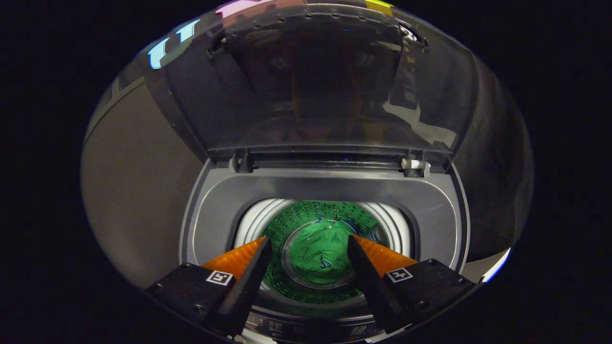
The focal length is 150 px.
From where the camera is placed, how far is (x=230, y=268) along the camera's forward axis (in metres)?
0.08

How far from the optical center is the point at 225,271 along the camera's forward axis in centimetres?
7.1

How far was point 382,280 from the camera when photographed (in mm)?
63
